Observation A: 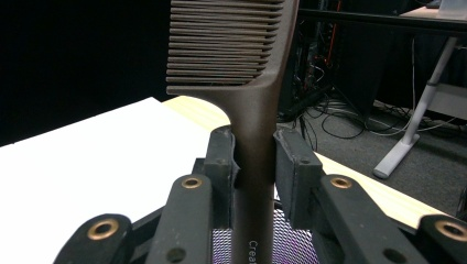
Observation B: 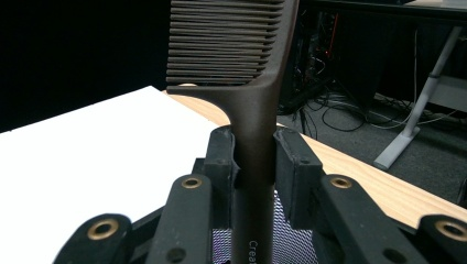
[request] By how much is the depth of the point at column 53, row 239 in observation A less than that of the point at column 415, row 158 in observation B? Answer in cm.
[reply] 99.1 centimeters
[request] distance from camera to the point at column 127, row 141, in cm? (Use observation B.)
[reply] 35.4 centimeters
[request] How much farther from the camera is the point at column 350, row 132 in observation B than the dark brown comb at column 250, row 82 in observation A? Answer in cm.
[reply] 134.9 centimeters
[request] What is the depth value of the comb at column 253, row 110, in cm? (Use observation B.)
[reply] 8.5 centimeters
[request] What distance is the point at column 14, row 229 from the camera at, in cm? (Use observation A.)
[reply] 25.3 centimeters
